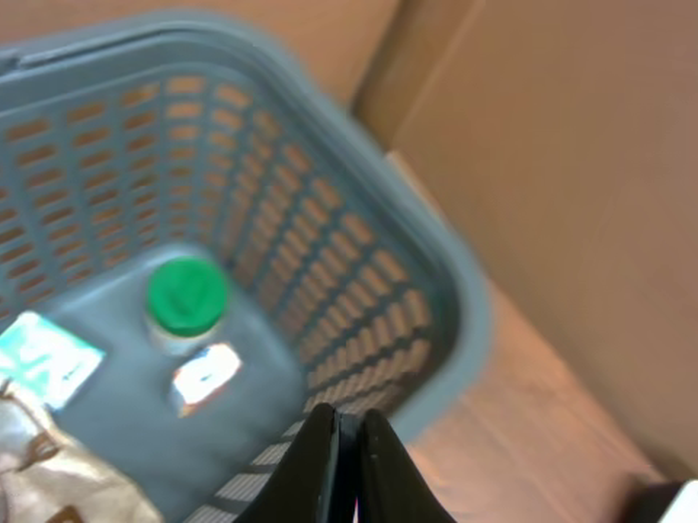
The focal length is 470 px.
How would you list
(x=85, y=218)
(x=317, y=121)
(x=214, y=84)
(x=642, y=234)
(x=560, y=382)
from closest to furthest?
(x=317, y=121), (x=214, y=84), (x=85, y=218), (x=642, y=234), (x=560, y=382)

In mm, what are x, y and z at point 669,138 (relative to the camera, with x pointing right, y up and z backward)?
(317, 121, -464)

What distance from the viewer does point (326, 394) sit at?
424 millimetres

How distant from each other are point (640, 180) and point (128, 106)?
1.627 feet

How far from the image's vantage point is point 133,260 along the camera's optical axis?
467mm

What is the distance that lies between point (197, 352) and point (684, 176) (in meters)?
0.51

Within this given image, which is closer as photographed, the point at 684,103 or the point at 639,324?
the point at 684,103

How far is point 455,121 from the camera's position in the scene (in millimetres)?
656

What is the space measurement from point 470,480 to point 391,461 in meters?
0.52

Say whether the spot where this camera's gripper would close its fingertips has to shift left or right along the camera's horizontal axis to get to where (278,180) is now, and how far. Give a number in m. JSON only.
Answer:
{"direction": "left", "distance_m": 0.053}

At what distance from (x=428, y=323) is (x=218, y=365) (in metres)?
0.18

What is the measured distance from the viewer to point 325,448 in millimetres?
73

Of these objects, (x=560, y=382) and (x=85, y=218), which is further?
(x=560, y=382)

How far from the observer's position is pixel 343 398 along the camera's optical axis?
378mm

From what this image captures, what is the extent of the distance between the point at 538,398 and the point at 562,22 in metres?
0.45

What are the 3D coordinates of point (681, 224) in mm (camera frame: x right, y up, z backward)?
(346, 39, -489)

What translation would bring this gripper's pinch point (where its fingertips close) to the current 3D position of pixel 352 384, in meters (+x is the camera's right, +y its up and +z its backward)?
(0.004, -0.064, -0.282)

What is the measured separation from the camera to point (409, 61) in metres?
0.68

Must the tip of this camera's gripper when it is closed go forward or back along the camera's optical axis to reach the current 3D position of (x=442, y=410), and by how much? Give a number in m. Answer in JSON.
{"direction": "forward", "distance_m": 0.146}

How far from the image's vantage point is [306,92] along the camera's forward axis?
31.6 cm

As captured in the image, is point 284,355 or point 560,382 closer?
point 284,355

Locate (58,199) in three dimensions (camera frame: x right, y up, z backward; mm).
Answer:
(-215, 46, -346)

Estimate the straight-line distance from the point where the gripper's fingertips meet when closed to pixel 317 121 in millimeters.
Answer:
255

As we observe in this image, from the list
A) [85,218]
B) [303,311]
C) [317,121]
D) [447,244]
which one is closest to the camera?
[447,244]

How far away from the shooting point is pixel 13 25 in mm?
357

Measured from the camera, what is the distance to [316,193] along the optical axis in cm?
34.3

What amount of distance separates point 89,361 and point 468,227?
0.53 metres
